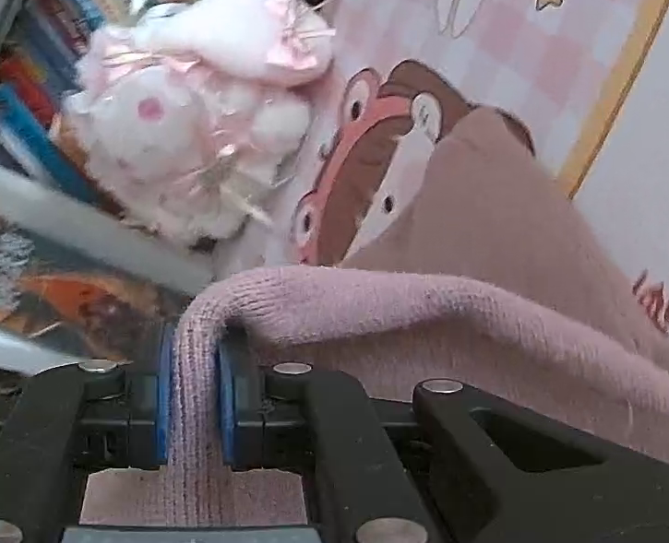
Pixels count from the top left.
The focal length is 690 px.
Q: Say the depth of the surface at <508, 70>. (in centimetres) Number only.
A: 32.3
Q: From the camera's viewpoint, is the surface at <369, 169> closer in than the surface at <84, 174>? (yes/no)
A: yes
Q: Range to the surface at <286, 133>? (in centimetres) Number only.
A: 50.1
Q: In this photo, does the surface at <291, 138> lie less than 100 cm from the point the shot was taken from? (yes/no)
A: yes
Q: I'd like to know which is nearer the camera: the surface at <244, 40> or the surface at <458, 434>.
A: surface at <458, 434>
Q: distance from the surface at <508, 70> to the surface at <84, 174>? (in centimetres) Number only.
A: 46.6
Q: How far is the surface at <244, 40> from the surface at <291, 138>? (in centimetres) Number only.
A: 8.2
